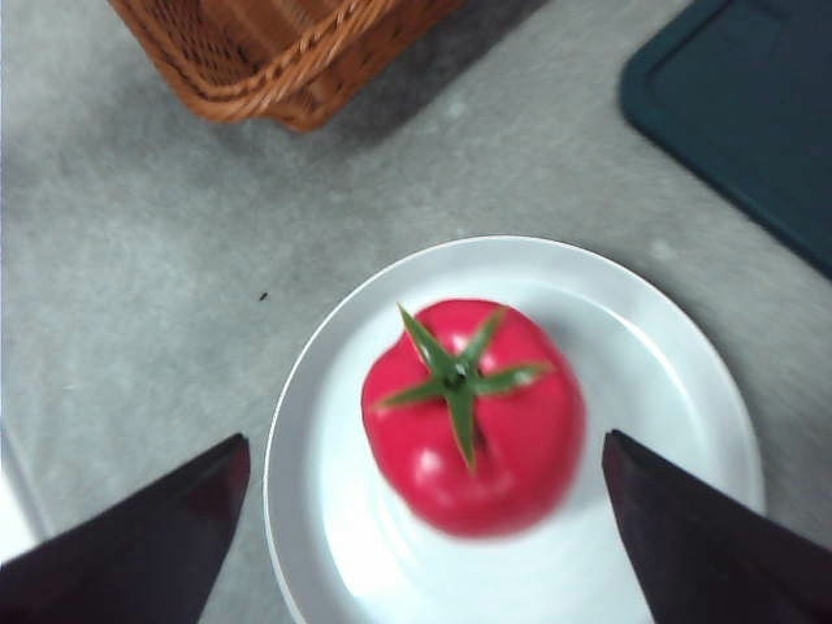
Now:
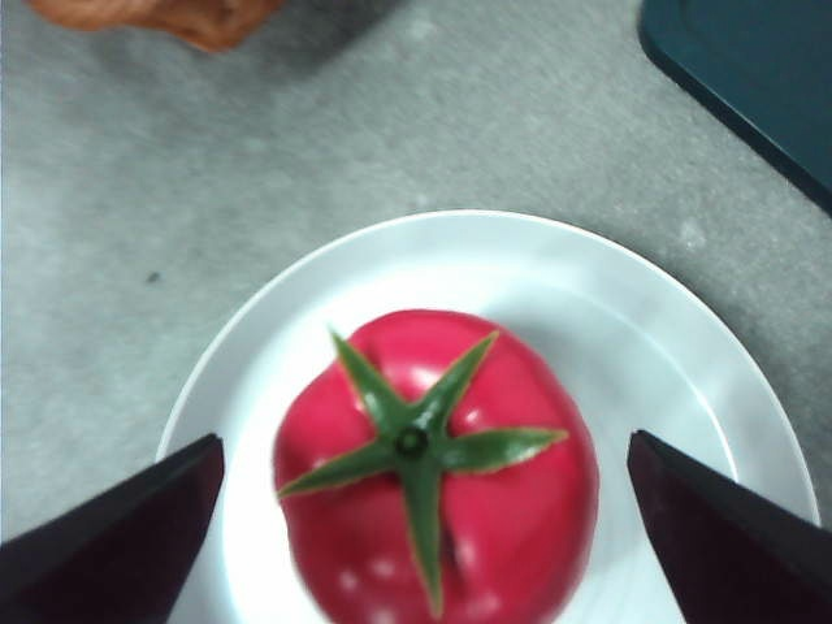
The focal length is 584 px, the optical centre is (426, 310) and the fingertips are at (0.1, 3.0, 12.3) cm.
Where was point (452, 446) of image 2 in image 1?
[481, 381]
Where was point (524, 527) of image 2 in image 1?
[529, 430]
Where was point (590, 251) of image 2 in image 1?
[583, 262]
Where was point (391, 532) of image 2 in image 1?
[442, 434]
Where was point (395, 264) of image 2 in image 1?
[442, 276]
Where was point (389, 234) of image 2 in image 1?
[436, 255]
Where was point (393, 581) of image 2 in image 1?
[444, 464]
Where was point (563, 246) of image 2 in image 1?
[563, 259]
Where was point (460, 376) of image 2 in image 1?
[485, 336]
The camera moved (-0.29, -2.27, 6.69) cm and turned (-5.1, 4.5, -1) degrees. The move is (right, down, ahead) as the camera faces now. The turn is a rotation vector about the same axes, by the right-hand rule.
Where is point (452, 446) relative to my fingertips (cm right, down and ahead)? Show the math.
In image 1: (481, 381)
Lens distortion: small
With the camera's turn undone = (481, 381) rotated by (5.1, -4.5, 1) degrees = (434, 329)
Disparity in y = 329 - 446 = -117 px
Pixels from centre = 329 - 310 = 19 px
Depth = (focal length · move down - pixels from centre · move ahead) / disparity = (584 · (-2.27) - 19 · 6.69) / (-117) = (-1325.68 - 127.11) / (-117) = -1452.79 / (-117) = 12.4 cm
Right of the camera = (x - centre x) · depth / focal length = (452 - 426) · 12.4 / 584 = 0.6 cm
Down from the camera = (y - centre y) · depth / focal length = (446 - 310) · 12.4 / 584 = 2.9 cm
Offset = (right, down, depth) - fingertips = (0.6, 2.9, 12.4) - (0.1, 3.0, 12.3) = (0.5, -0.1, 0.1) cm
If I closed now, would that point be between the fingertips? yes
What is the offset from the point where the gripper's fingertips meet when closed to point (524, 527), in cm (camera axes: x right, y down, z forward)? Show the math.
In image 1: (529, 430)
Lens distortion: small
With the camera's turn undone = (529, 430) rotated by (5.1, -4.5, 1) degrees = (480, 377)
Disparity in y = 377 - 527 = -150 px
Pixels from centre = 377 - 310 = 67 px
Depth = (focal length · move down - pixels from centre · move ahead) / disparity = (584 · (-2.27) - 67 · 6.69) / (-150) = (-1325.68 - 448.23) / (-150) = -1773.91 / (-150) = 11.8 cm
Right of the camera = (x - centre x) · depth / focal length = (524 - 426) · 11.8 / 584 = 2.0 cm
Down from the camera = (y - centre y) · depth / focal length = (527 - 310) · 11.8 / 584 = 4.4 cm
Offset = (right, down, depth) - fingertips = (2.0, 4.4, 11.8) - (0.1, 3.0, 12.3) = (1.9, 1.4, -0.5) cm
If I closed now, would that point be between the fingertips? maybe
